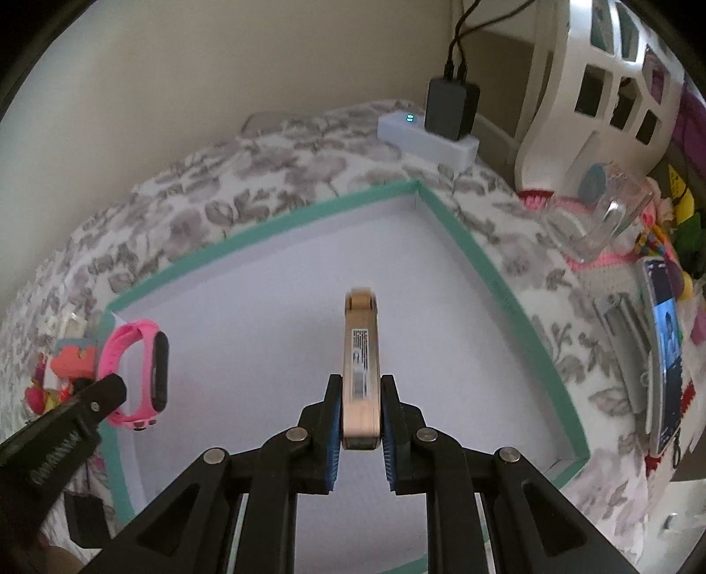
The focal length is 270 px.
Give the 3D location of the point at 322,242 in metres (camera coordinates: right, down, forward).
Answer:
(-0.027, -0.053, 0.205)

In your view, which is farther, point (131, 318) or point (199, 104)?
point (199, 104)

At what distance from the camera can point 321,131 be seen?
304mm

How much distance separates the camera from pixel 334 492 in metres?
0.13

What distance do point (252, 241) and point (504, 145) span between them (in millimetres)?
355

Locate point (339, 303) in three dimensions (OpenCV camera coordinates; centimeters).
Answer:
(-1.2, -0.5, 18.0)

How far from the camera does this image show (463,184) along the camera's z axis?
9.38 inches

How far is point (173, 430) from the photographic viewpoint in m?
0.14

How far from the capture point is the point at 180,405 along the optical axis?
0.15 meters

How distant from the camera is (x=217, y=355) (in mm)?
167

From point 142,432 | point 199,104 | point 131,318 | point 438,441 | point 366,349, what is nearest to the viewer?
point 438,441

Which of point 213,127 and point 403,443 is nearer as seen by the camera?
point 403,443

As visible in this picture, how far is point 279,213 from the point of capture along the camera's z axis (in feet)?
0.76

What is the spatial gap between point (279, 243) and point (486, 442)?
0.20m

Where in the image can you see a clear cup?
(600, 220)

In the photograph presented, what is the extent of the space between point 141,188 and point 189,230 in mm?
224

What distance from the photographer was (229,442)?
0.14 meters

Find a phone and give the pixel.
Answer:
(666, 353)

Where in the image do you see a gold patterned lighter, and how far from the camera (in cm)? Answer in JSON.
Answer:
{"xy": [362, 353], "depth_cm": 11.6}

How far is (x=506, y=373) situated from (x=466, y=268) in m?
0.08
